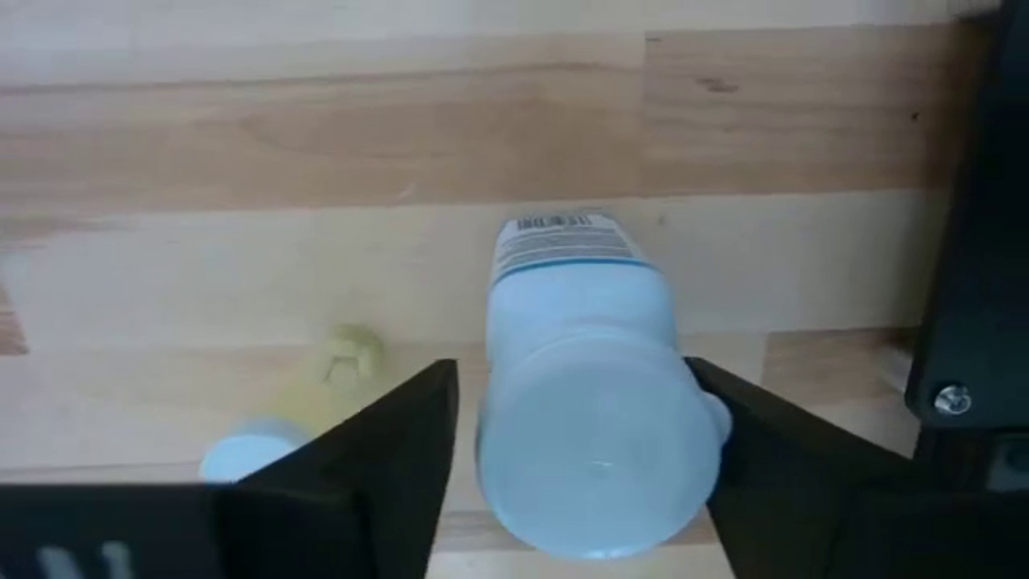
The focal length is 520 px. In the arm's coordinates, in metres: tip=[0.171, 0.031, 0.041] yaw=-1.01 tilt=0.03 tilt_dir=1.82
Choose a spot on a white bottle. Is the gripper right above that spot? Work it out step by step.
White bottle: pixel (582, 386)
Spot straight below the gripper: (571, 380)
Offset right in the picture ≈ 0.000 m
Offset up in the picture ≈ 0.018 m
Picture right, in the arm's axes = (cos(yaw), sin(yaw)) = (cos(-1.01), sin(-1.01)) = (0.532, -0.847)
Picture up, in the arm's axes = (-sin(yaw), cos(yaw)) = (0.847, 0.532)
Move = offset right · picture right + offset up · picture up = 0.000 · (0.532, -0.847) + 0.018 · (0.847, 0.532) = (0.015, 0.010) m
Target = tip + move = (0.171, 0.031) + (0.015, 0.010) = (0.186, 0.041) m
Length of the move = √(0.015² + 0.010²) = 0.018 m
Lined up (within 0.02 m)? 0.018 < 0.02, so yes
